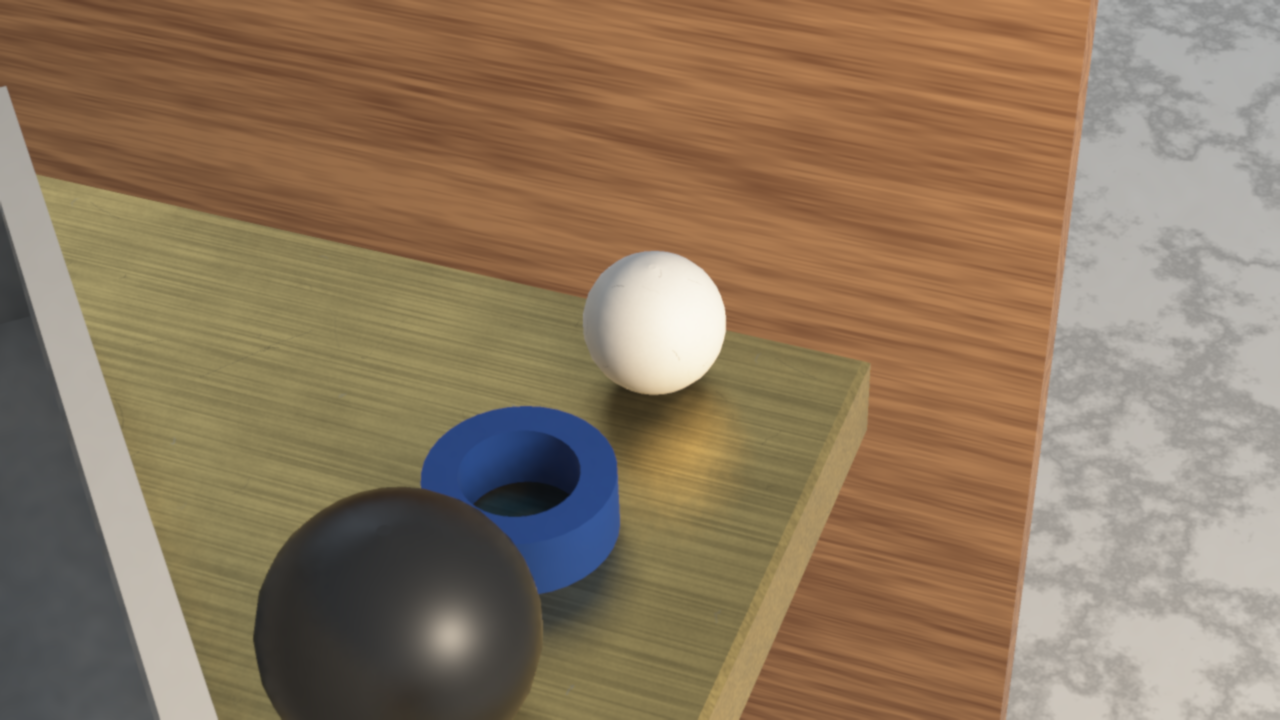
Input: How much further away from here is the ball @ x=654, y=322 than the spot at x=163, y=714? (Unit: meters)
Output: Around 0.151 metres deeper.
Input: Quick one: depth of the spot at x=511, y=351? (Unit: meters)
Output: Its depth is about 0.628 metres.
Input: How far off is the spot at x=381, y=452 from whoever took this picture? (Unit: meters)
Output: Maybe 0.598 metres.
